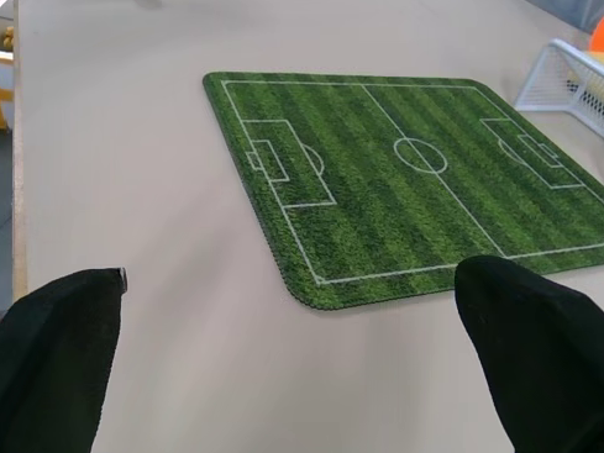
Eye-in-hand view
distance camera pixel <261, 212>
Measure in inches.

9.3 inches or so.

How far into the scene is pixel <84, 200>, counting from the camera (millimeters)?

Around 219 millimeters.

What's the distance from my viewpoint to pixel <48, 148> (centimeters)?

Roughly 24.0 centimeters from the viewpoint.

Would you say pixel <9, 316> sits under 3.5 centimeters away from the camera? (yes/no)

no

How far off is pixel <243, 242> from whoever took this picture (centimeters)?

About 22.1 centimeters.

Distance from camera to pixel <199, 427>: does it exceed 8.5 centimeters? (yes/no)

yes

